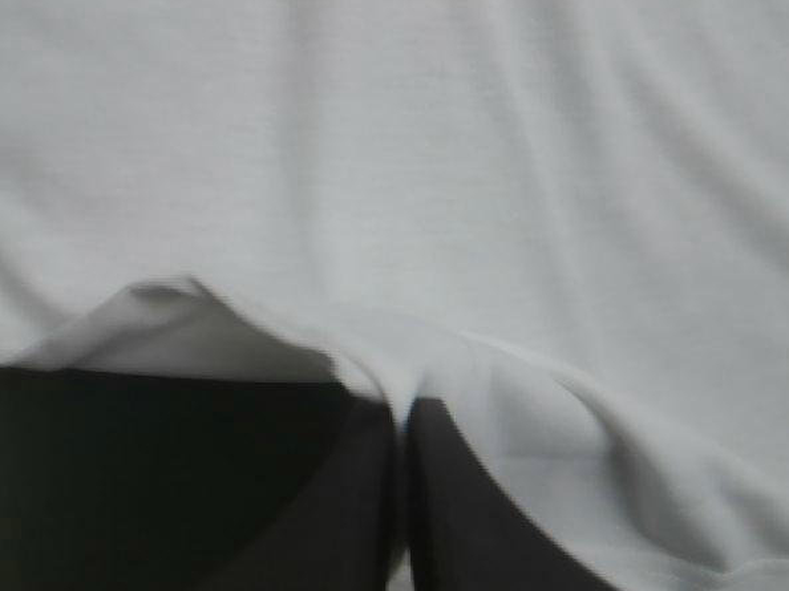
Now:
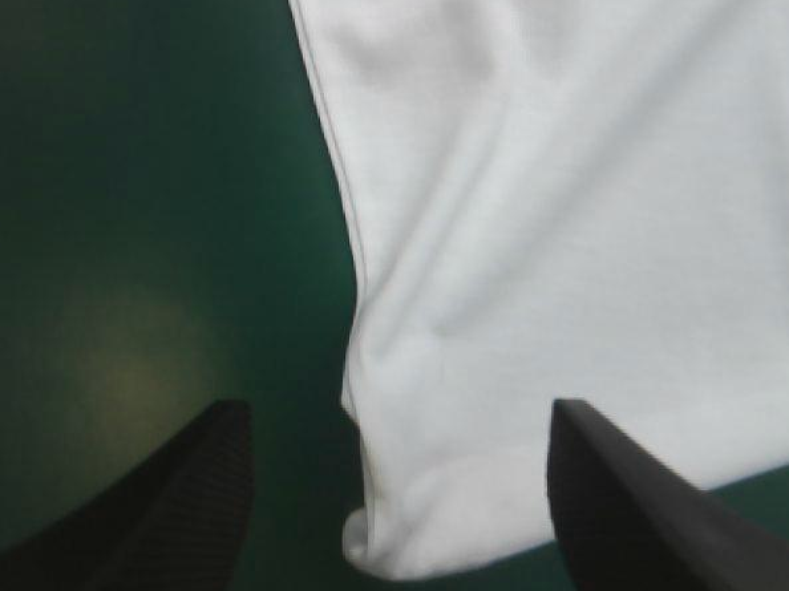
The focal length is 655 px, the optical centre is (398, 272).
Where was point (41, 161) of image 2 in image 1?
out of view
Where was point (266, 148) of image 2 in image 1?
out of view
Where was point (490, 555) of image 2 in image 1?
out of view
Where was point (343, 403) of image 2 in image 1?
out of view
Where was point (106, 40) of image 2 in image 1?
out of view
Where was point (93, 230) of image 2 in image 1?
out of view
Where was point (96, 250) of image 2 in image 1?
out of view
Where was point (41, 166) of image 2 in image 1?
out of view
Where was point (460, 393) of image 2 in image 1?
out of view
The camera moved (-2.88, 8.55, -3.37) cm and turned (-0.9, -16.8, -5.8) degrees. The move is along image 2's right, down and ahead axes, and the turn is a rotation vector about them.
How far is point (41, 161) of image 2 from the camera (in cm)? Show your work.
Same point in image 1: out of view, so can't triangulate
Depth by eye ~ 21.2 cm
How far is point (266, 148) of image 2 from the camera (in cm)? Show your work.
Same point in image 1: out of view, so can't triangulate
Depth by eye ~ 21.3 cm
